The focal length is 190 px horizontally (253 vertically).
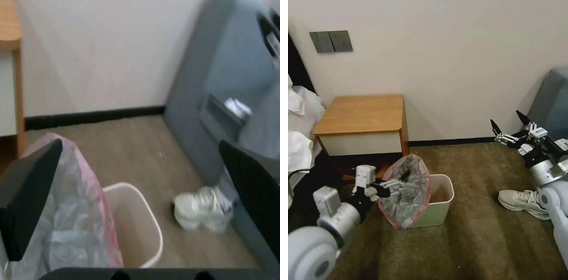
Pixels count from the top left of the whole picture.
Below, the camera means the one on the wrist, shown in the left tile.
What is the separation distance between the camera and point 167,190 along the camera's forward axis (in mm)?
876

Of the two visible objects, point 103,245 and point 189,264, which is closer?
point 103,245

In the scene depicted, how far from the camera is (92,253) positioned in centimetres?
29.0

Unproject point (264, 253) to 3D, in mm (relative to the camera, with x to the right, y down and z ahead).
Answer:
(499, 342, 809)

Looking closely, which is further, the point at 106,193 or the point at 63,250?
the point at 106,193

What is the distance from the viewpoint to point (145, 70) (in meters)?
0.968

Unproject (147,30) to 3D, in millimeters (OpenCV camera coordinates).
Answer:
(30, -360, 841)

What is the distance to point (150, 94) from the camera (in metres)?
1.082

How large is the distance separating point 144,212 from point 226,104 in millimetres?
648

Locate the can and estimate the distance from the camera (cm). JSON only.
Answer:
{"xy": [137, 224], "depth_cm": 41.5}

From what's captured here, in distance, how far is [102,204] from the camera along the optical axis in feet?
1.102

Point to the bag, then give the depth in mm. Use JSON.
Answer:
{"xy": [67, 217], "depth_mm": 287}

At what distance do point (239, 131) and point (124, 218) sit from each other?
0.578 m

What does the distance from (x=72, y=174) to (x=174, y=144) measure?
847 mm

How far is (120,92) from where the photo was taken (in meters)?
0.944

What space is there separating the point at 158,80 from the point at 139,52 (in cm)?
21.8

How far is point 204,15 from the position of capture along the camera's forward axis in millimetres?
951

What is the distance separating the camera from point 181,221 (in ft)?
2.483

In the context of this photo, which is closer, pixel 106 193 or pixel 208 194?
pixel 106 193
